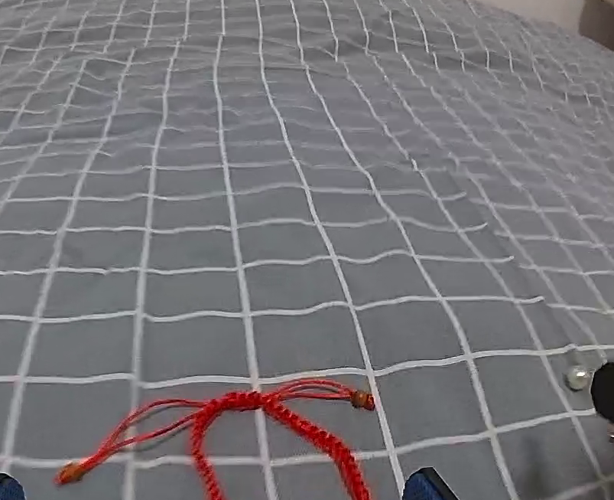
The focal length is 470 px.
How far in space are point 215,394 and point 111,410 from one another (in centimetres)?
4.1

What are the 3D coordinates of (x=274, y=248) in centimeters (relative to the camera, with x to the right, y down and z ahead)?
(-1.7, -0.1, 25.3)

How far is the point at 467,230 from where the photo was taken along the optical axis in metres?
0.30

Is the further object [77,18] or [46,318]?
[77,18]

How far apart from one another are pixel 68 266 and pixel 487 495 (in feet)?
0.73

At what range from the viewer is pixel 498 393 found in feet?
0.64

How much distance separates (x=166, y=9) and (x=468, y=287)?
1.965 feet

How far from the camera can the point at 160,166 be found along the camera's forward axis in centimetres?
31.9

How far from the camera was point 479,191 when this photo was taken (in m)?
0.36

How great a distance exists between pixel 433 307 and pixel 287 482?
119 mm

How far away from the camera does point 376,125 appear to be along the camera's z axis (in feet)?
1.38

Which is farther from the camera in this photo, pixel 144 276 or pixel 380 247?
pixel 380 247

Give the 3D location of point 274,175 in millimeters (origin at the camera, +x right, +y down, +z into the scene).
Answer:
(-21, -51, 319)

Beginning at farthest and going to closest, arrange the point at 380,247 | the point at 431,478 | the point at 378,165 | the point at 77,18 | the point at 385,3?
the point at 385,3, the point at 77,18, the point at 378,165, the point at 380,247, the point at 431,478

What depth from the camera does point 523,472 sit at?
16.4 centimetres

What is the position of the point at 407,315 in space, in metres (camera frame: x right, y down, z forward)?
(0.049, 0.030, 0.222)

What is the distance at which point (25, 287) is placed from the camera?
0.671 feet

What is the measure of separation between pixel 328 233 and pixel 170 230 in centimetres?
8.9

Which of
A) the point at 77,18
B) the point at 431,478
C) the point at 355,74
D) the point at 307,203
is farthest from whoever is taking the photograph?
the point at 77,18

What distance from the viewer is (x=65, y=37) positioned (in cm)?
54.7

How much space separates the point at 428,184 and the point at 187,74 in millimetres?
280

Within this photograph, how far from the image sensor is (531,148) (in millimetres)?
458

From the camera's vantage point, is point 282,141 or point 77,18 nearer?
point 282,141
